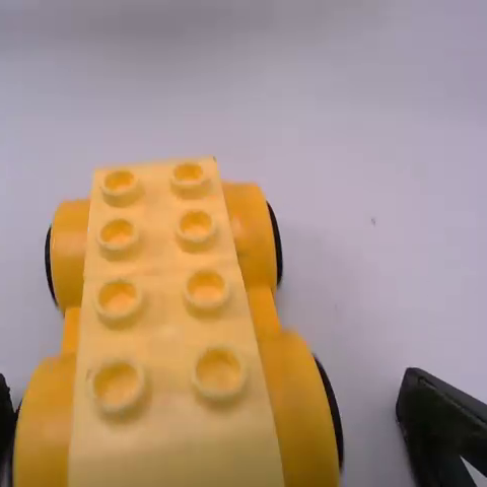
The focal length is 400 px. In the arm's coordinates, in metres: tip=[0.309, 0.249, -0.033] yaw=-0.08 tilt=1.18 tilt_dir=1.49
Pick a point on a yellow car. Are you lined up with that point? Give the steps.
Yellow car: pixel (171, 437)
Where the gripper would land if lowered straight down: (204, 394)
Gap right in the picture ≈ -0.005 m
Gap up in the picture ≈ -0.018 m
Picture right, in the arm's axes = (cos(yaw), sin(yaw)) = (cos(-0.08), sin(-0.08)) = (0.997, -0.080)
Picture up, in the arm's axes = (-sin(yaw), cos(yaw)) = (0.080, 0.997)
Move = gap right * picture right + gap up * picture up = -0.005 * (0.997, -0.080) + (-0.018) * (0.080, 0.997) = (-0.006, -0.018) m
New position = tip + move = (0.309, 0.249) + (-0.006, -0.018) = (0.303, 0.231) m
Length of the move = sqrt((-0.006)^2 + (-0.018)^2) = 0.019 m
Lined up (within 0.02 m)? 0.019 < 0.02, so yes
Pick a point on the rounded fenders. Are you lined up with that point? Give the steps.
Rounded fenders: pixel (301, 401)
Where the gripper would land if lowered straight down: (204, 394)
Gap right in the picture ≈ 0.018 m
Gap up in the picture ≈ -0.011 m
Picture right, in the arm's axes = (cos(yaw), sin(yaw)) = (cos(-0.08), sin(-0.08)) = (0.997, -0.080)
Picture up, in the arm's axes = (-sin(yaw), cos(yaw)) = (0.080, 0.997)
Move = gap right * picture right + gap up * picture up = 0.018 * (0.997, -0.080) + (-0.011) * (0.080, 0.997) = (0.017, -0.012) m
New position = tip + move = (0.309, 0.249) + (0.017, -0.012) = (0.326, 0.237) m
Length of the move = sqrt(0.017^2 + (-0.012)^2) = 0.021 m
Lined up (within 0.02 m)? 0.021 >= 0.02, so no
